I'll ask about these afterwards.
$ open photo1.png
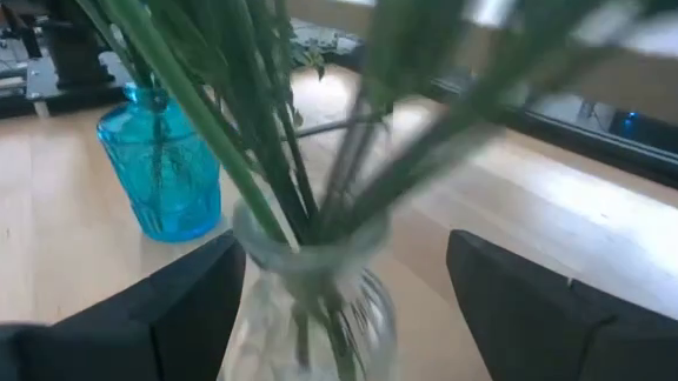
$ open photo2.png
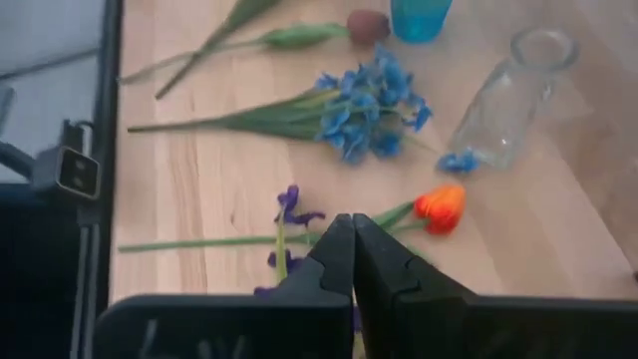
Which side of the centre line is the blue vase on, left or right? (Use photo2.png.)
right
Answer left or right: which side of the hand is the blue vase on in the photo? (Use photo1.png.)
left
